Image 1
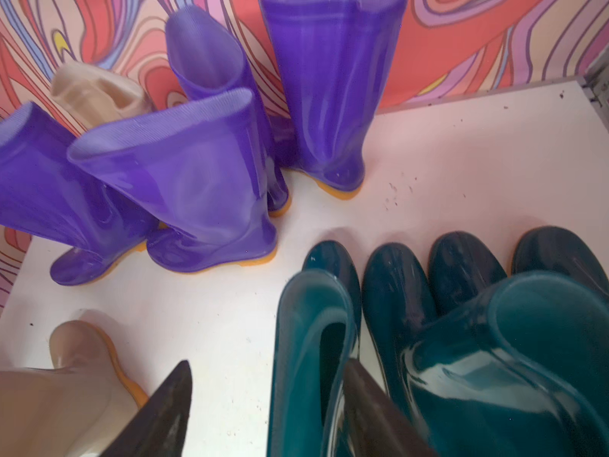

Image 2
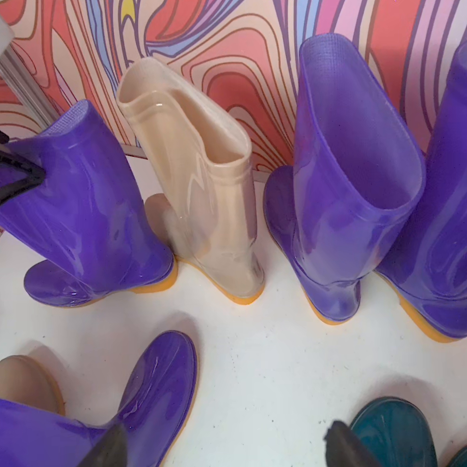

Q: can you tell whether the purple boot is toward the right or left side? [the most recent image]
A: right
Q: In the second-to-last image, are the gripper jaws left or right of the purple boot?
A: right
